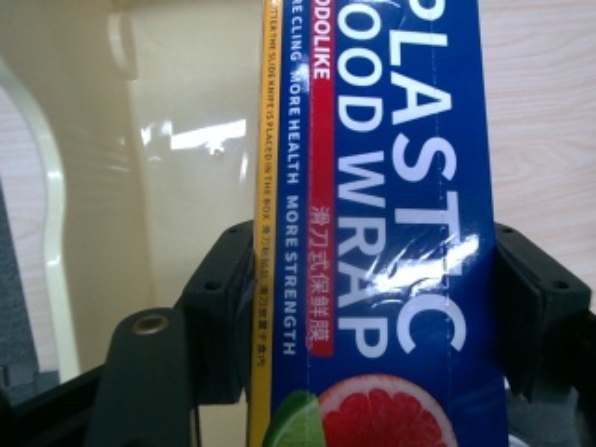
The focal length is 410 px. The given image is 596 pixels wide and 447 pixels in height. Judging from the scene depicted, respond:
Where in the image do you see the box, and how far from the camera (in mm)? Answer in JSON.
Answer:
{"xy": [379, 187], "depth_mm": 91}

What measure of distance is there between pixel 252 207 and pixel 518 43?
0.32 meters

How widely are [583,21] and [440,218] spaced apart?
476 millimetres

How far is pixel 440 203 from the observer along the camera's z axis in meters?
0.09

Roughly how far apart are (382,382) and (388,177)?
44 mm

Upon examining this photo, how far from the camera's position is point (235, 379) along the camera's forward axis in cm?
7.6

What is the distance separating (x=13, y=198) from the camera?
35.3 centimetres

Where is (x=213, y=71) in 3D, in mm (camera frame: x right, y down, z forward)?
(-75, -136, 367)

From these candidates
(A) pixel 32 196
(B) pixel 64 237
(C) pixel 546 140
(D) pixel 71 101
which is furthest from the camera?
(C) pixel 546 140

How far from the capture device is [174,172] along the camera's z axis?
36.8cm

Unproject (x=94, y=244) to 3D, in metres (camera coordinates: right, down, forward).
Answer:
(-0.124, 0.013, 0.255)

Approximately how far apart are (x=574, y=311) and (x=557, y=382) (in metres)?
0.01

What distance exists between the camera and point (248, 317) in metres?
0.08

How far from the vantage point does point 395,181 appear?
0.09 meters

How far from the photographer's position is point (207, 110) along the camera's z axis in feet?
1.21

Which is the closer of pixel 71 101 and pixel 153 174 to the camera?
pixel 71 101

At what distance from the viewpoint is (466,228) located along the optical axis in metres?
0.09

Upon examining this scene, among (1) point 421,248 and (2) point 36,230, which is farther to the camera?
(2) point 36,230
